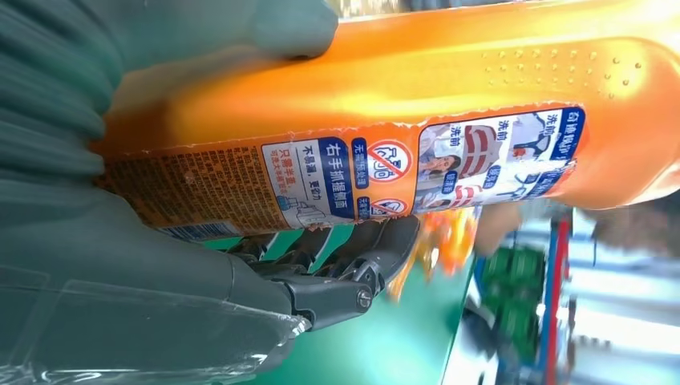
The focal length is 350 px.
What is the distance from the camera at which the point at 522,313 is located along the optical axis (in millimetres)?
2392

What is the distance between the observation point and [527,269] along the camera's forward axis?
101.32 inches

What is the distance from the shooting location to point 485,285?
2.646 metres

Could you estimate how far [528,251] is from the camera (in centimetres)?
264.3

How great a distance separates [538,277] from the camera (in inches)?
98.78

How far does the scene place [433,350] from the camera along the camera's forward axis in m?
0.677

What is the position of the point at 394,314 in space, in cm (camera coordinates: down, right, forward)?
(18.6, 8.8, 54.4)

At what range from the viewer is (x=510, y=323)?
7.827 ft

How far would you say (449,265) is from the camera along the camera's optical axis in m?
0.619

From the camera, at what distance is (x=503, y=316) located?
7.996 ft
